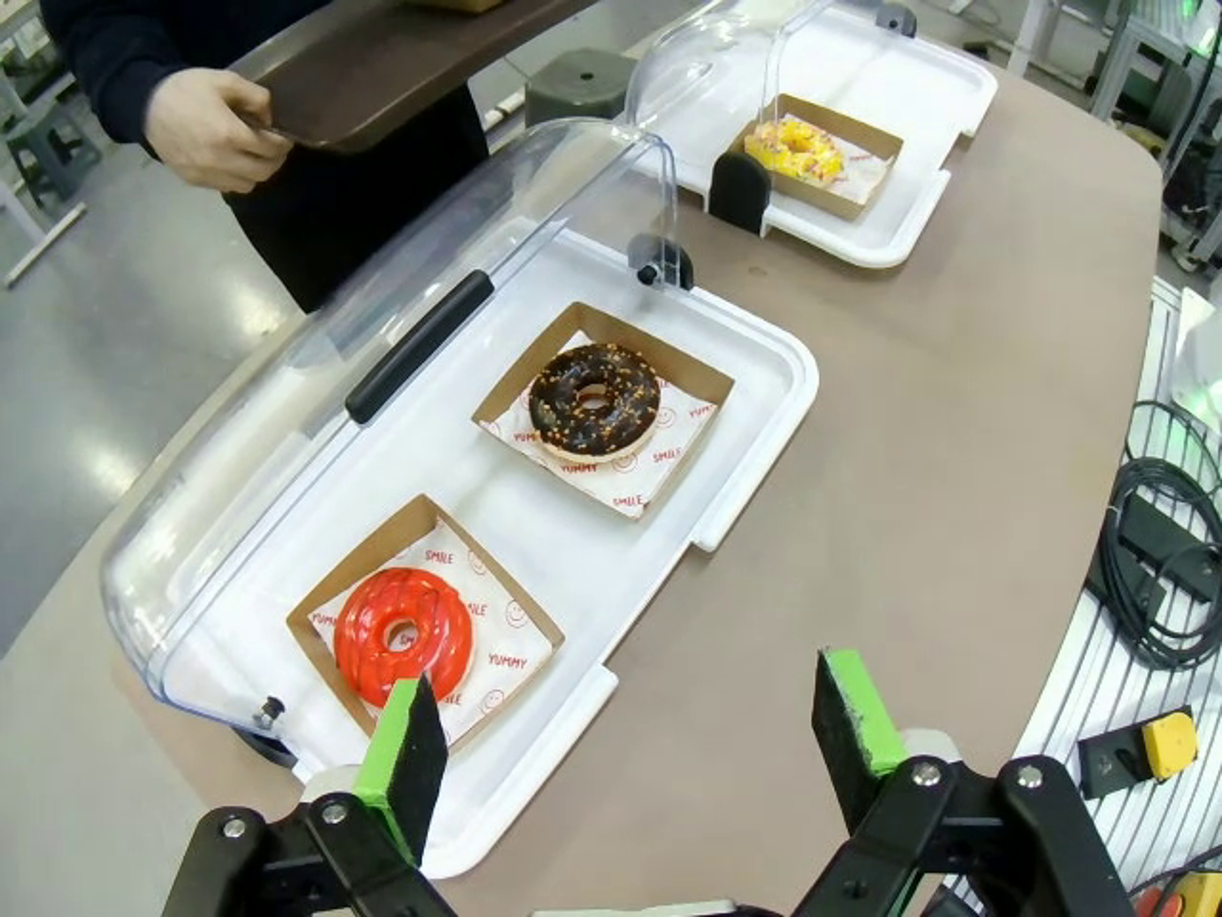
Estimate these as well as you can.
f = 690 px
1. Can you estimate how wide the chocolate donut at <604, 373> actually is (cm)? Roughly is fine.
Approximately 9 centimetres
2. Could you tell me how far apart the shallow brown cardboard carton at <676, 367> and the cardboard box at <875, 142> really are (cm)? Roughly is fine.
Approximately 36 centimetres
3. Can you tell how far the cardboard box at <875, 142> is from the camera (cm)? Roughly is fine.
Approximately 62 centimetres
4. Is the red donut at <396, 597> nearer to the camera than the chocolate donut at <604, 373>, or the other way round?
The red donut
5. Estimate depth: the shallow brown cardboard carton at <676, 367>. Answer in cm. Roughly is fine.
Approximately 51 centimetres
